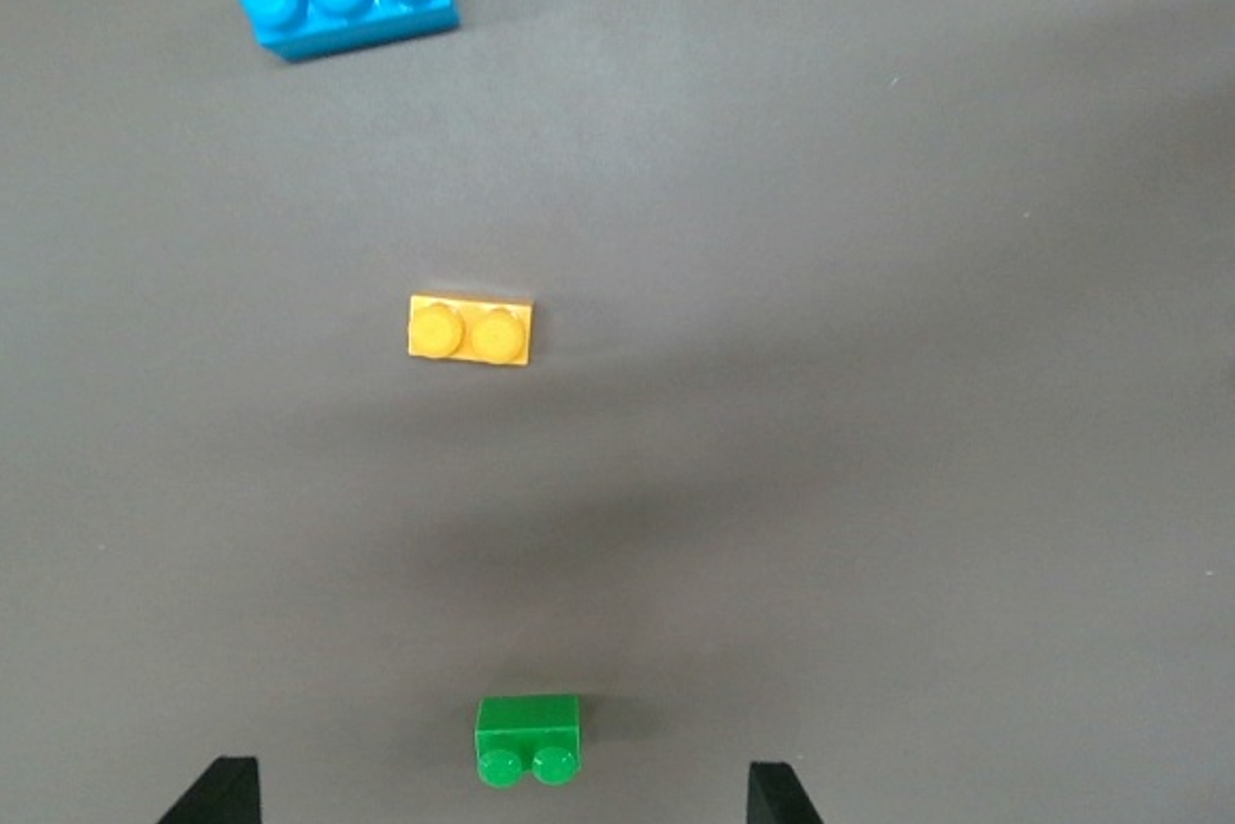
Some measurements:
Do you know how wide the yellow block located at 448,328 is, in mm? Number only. 32
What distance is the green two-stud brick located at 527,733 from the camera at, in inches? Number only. 19.5
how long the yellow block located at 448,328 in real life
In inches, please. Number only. 2.4
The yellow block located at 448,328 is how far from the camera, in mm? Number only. 420
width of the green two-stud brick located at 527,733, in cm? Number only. 6.2
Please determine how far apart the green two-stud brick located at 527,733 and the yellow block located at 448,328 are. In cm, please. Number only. 24.5
